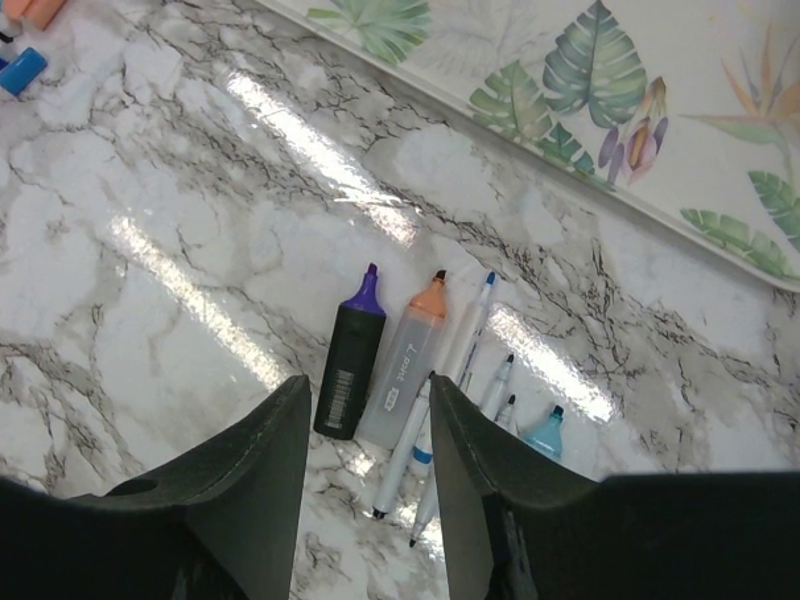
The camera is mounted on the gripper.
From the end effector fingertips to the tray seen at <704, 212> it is two hundred thirty-one millimetres.
